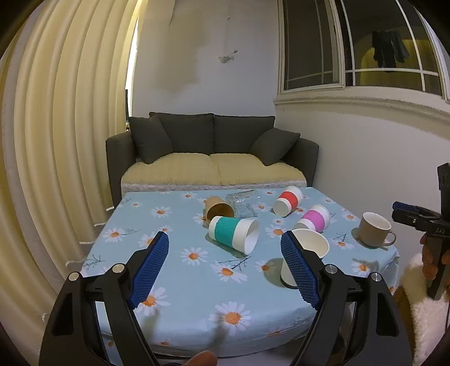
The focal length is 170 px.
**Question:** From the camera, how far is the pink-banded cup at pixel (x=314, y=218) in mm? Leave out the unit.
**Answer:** 374

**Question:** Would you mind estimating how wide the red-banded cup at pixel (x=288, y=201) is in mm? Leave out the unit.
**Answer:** 63

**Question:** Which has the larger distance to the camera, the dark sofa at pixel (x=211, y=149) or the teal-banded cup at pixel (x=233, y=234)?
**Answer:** dark sofa

